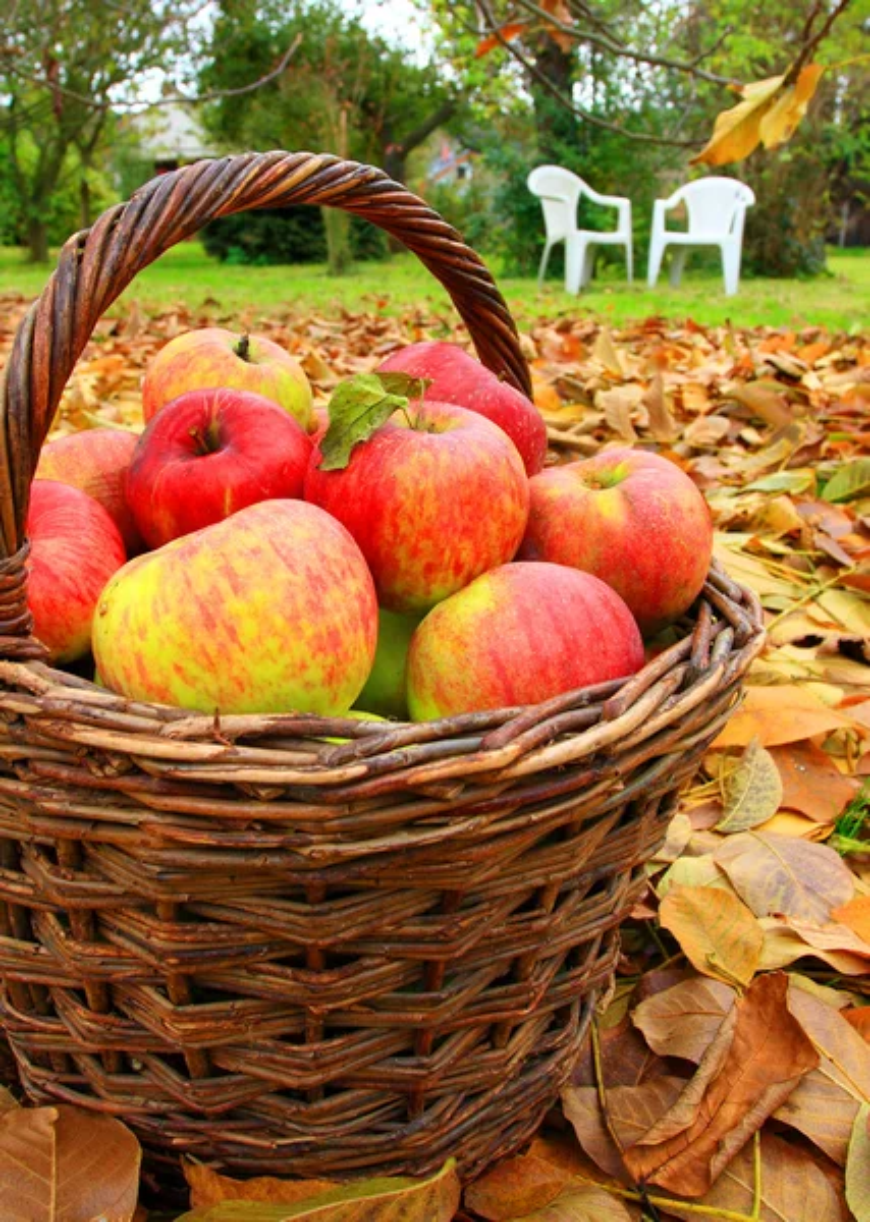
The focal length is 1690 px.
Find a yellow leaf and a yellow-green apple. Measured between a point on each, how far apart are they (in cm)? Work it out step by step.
Yellow leaf: pixel (779, 717), depth ≈ 66.6 cm
Yellow-green apple: pixel (243, 618), depth ≈ 47.2 cm
Offset across the image ≈ 19.4 cm
Depth offset = 66.6 - 47.2 = 19.4 cm
Straight-line distance = sqrt(offset across the image^2 + depth offset^2) = sqrt(19.4^2 + 19.4^2) = 27.4 cm
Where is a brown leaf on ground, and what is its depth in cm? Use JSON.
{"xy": [730, 1094], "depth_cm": 51.5}
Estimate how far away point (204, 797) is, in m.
0.423
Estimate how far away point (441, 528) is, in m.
0.525
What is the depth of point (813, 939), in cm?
56.7
